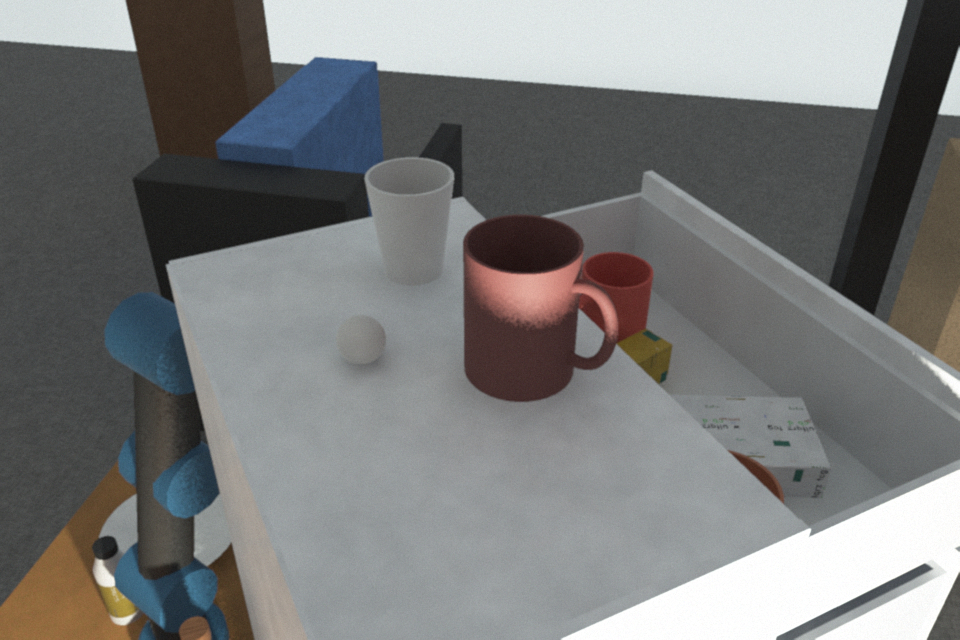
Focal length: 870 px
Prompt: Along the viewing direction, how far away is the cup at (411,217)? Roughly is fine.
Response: 751 mm

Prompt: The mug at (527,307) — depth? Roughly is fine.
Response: 616 mm

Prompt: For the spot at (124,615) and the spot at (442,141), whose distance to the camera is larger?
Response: the spot at (442,141)

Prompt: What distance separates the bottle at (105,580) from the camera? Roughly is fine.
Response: 1142 mm

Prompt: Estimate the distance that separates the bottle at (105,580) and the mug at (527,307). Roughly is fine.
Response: 823 mm

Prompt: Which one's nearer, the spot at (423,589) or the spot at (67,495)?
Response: the spot at (423,589)

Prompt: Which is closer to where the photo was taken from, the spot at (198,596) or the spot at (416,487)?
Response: the spot at (416,487)

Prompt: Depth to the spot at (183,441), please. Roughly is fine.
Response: 982 mm

